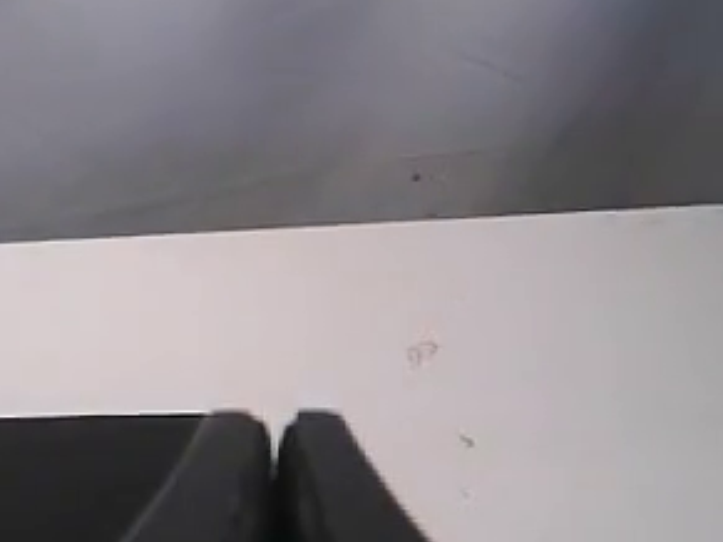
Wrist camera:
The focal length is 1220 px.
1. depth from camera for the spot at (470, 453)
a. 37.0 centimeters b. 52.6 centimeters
b.
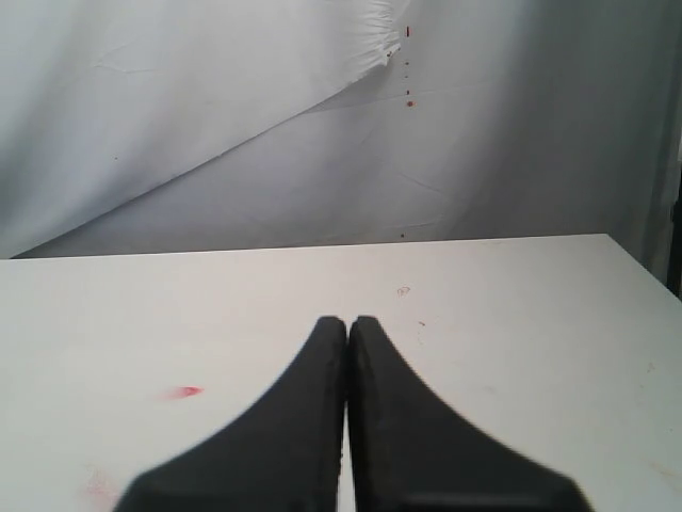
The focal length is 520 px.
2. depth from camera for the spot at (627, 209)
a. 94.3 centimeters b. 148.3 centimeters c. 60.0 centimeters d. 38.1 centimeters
a.
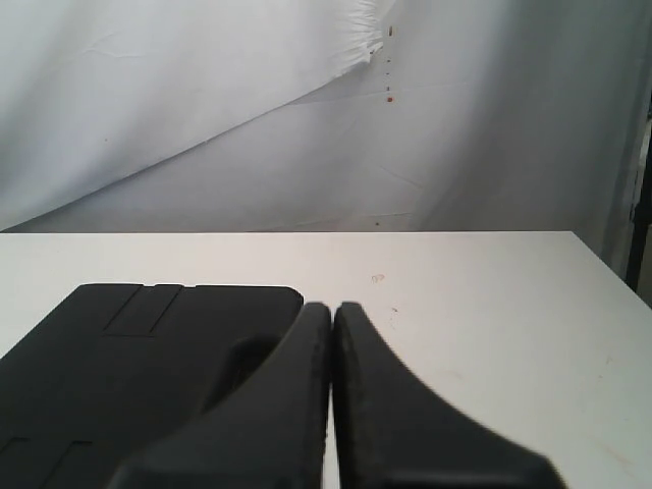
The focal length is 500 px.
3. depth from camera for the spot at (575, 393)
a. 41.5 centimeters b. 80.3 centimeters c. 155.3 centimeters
a.
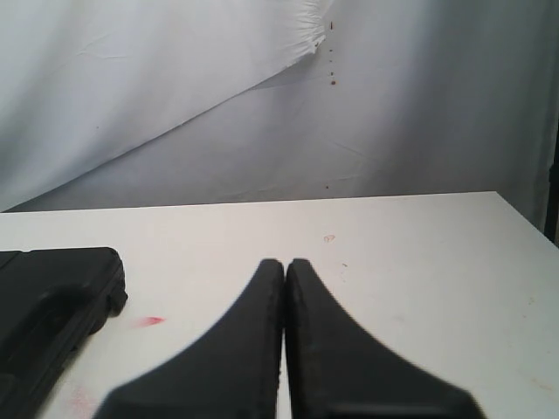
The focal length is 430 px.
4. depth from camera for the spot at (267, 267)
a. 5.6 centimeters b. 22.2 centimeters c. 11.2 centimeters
c.
